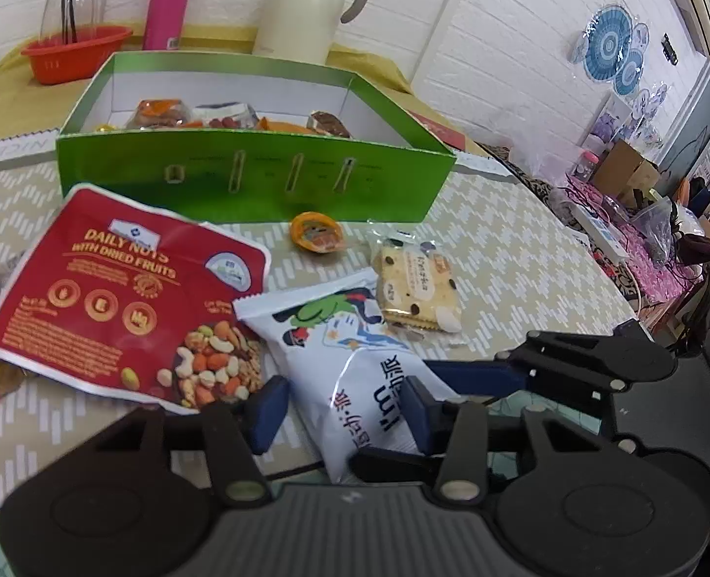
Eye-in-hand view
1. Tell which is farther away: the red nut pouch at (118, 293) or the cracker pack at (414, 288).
cracker pack
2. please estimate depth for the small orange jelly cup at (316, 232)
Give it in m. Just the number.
0.231
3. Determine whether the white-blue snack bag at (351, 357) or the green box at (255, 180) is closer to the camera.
white-blue snack bag
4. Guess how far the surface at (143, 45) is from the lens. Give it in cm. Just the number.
40.7
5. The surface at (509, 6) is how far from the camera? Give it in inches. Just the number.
25.0
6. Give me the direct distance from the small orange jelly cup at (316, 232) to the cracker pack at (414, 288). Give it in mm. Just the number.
72
